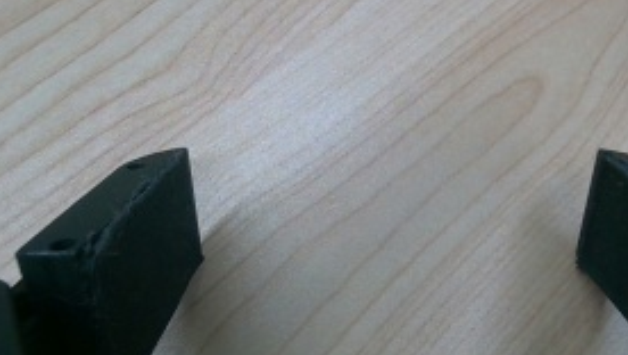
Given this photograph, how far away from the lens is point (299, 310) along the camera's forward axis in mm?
98

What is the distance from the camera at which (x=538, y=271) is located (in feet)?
0.320

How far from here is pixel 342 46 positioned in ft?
0.411

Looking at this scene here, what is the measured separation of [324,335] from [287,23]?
0.078 metres

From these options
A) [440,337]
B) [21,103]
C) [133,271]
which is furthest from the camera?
[21,103]

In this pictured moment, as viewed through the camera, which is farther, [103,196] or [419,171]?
[419,171]

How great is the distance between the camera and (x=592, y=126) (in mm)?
111

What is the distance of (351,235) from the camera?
10.4cm

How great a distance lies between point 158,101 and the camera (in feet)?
0.399

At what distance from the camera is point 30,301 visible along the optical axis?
6.5 cm

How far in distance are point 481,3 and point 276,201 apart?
0.076 m

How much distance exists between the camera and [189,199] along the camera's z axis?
3.61 inches

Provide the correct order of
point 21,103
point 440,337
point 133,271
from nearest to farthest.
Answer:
point 133,271
point 440,337
point 21,103

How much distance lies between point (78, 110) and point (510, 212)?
0.102m

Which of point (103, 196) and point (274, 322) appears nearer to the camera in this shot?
point (103, 196)

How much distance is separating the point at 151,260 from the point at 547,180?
0.083 meters

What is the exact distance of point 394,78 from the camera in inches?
4.74

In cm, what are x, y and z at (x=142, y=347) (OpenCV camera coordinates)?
(-2.5, 2.5, 7.4)

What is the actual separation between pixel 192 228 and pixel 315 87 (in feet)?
0.154

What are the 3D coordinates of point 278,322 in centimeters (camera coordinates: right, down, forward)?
(-0.7, 2.8, 9.7)

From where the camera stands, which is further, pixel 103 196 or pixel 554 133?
pixel 554 133

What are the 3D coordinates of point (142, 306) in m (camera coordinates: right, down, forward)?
(-0.025, 0.019, 0.074)
